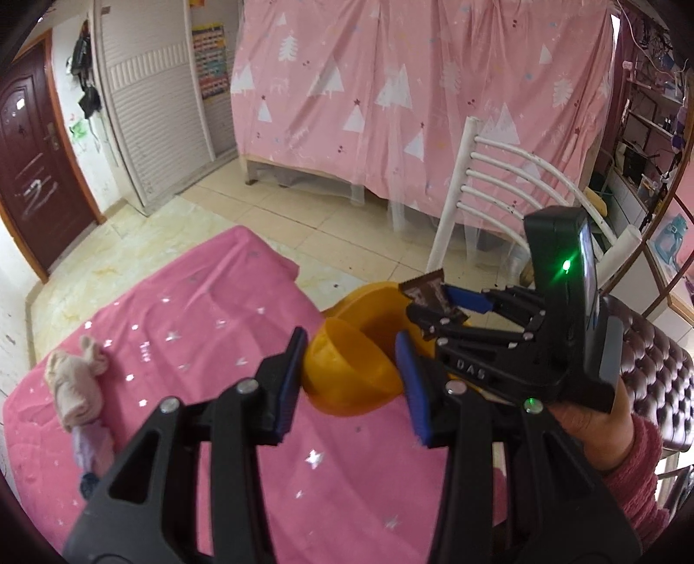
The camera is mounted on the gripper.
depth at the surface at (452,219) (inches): 21
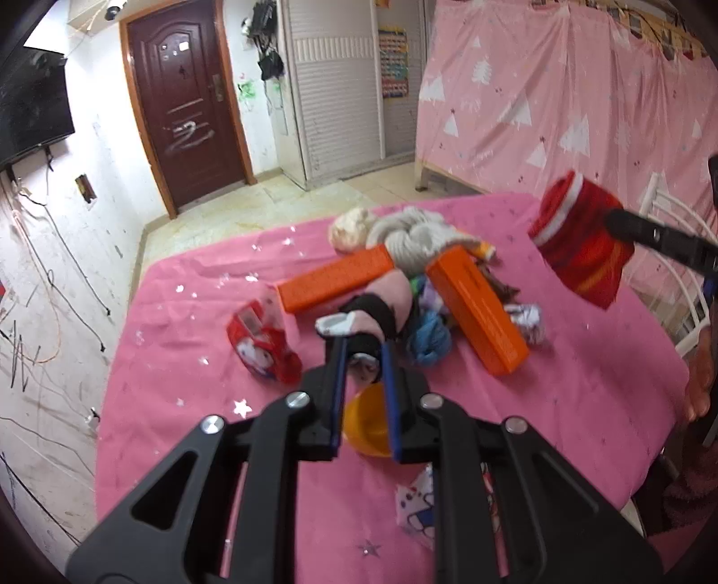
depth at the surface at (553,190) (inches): 6
